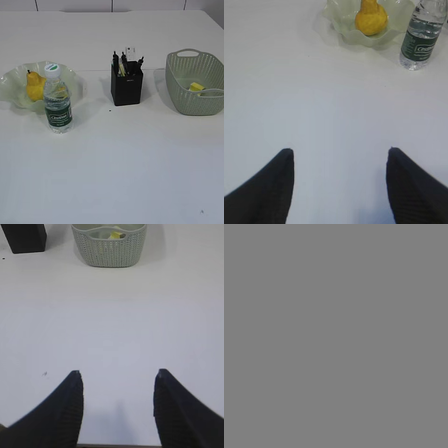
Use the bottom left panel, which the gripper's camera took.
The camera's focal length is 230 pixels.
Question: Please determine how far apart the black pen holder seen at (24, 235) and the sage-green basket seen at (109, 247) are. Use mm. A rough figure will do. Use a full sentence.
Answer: In the real scene, the black pen holder seen at (24, 235) and the sage-green basket seen at (109, 247) are separated by 201 mm, point to point.

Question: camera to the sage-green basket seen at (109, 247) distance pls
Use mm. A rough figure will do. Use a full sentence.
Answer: The range from the camera to the sage-green basket seen at (109, 247) is 460 mm.

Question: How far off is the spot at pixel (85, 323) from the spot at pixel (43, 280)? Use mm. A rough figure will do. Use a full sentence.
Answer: The distance separating the spot at pixel (43, 280) and the spot at pixel (85, 323) is roughly 153 mm.

